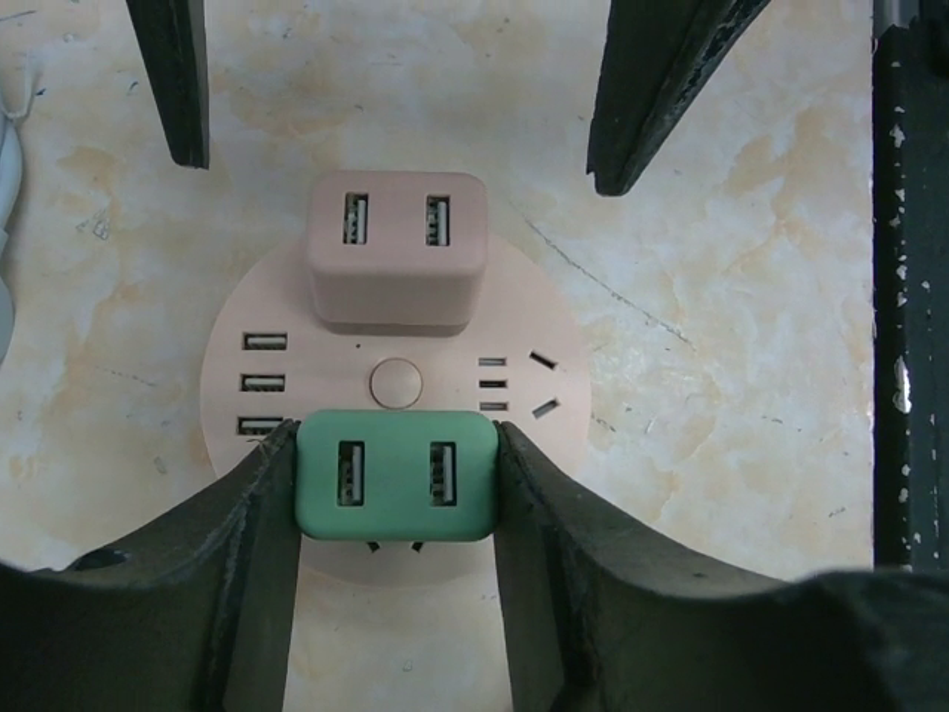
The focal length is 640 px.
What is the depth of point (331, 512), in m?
0.122
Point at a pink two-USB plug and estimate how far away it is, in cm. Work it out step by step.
Pixel: (398, 249)
Edge pixels: (306, 246), (486, 251)
Apparent size = √((486 - 306)² + (251 - 246)²) = 180 px
Actual size ≈ 3.8 cm
Distance from the camera = focal length × actual size / apparent size = 640 × 3.8 / 180 = 13.5 cm
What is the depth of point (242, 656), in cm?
8.2
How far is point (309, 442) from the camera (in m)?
0.126
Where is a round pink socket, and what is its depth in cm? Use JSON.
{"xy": [531, 408], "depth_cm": 17.6}
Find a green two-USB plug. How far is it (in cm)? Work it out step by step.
Pixel: (398, 475)
Edge pixels: (297, 475), (496, 478)
Apparent size = √((496 - 297)² + (478 - 475)²) = 199 px
Actual size ≈ 3.9 cm
Distance from the camera = focal length × actual size / apparent size = 640 × 3.9 / 199 = 12.5 cm
